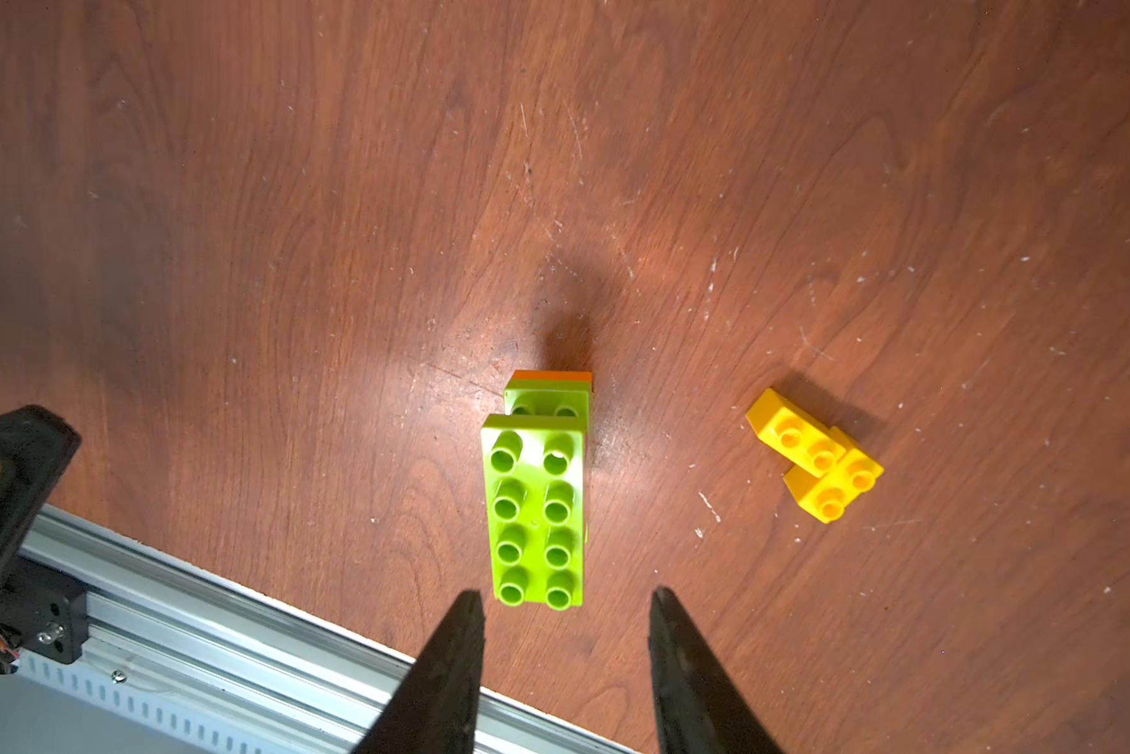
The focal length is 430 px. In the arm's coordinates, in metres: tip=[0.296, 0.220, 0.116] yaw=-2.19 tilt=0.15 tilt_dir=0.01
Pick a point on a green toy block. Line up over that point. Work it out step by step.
Green toy block: at (537, 513)
Going straight down, the gripper lands at: (584, 493)
Gap right in the image ≈ -0.016 m
Gap up in the image ≈ -0.007 m
Image right, in the arm's axes = (cos(yaw), sin(yaw)) = (cos(-2.19), sin(-2.19)) = (-0.580, -0.814)
Image up, in the arm's axes = (-sin(yaw), cos(yaw)) = (0.814, -0.580)
Move = gap right · image right + gap up · image up = -0.016 · (-0.580, -0.814) + (-0.007) · (0.814, -0.580) = (0.004, 0.017) m
New position = tip + move = (0.296, 0.220) + (0.004, 0.017) = (0.300, 0.237) m
Length of the move = √(0.004² + 0.017²) = 0.017 m
Already lined up (within 0.02 m)? 0.017 < 0.02, so yes
